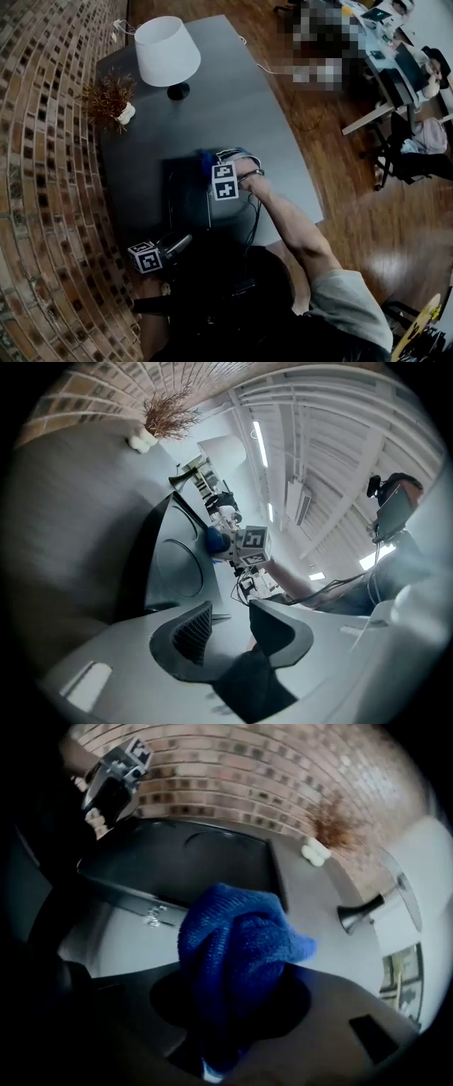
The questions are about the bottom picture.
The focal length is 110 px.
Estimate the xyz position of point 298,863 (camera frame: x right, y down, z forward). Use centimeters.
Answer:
(23.2, -13.0, 30.1)

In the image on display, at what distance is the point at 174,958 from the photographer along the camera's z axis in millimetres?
123

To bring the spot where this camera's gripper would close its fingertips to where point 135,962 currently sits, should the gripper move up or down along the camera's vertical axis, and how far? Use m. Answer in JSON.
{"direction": "down", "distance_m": 0.026}

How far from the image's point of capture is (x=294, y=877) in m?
0.257

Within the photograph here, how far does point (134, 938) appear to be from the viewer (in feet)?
0.390

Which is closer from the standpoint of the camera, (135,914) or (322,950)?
(135,914)

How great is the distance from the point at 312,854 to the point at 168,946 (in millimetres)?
487

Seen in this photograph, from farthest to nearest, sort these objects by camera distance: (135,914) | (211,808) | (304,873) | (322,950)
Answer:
1. (211,808)
2. (304,873)
3. (322,950)
4. (135,914)

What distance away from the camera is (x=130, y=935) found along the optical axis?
0.119 meters

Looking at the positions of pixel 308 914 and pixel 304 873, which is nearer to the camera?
pixel 308 914

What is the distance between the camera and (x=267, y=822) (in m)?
0.464

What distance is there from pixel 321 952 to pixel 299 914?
9.2 cm

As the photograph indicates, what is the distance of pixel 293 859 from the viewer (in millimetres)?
311

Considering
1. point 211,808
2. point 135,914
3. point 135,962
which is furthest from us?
point 211,808

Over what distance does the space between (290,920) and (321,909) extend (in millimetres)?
123

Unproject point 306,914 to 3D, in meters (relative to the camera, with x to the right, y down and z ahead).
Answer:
(0.172, 0.026, 0.200)

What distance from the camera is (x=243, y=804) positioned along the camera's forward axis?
38.9 cm

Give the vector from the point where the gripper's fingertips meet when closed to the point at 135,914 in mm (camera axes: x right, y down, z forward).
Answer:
(-134, -36, 27)

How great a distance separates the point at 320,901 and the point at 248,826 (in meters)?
0.375

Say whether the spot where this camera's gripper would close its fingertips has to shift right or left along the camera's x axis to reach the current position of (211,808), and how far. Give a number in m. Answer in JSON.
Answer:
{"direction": "left", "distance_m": 0.063}

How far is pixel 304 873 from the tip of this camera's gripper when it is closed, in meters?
0.336

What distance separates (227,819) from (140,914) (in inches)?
21.93

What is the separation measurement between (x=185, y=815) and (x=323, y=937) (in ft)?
2.282

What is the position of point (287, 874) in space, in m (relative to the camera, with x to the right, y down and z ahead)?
(0.159, -0.077, 0.255)

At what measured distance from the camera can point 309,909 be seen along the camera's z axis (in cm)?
21.2

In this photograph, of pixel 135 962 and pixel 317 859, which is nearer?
pixel 135 962

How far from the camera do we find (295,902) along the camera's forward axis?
0.211 metres
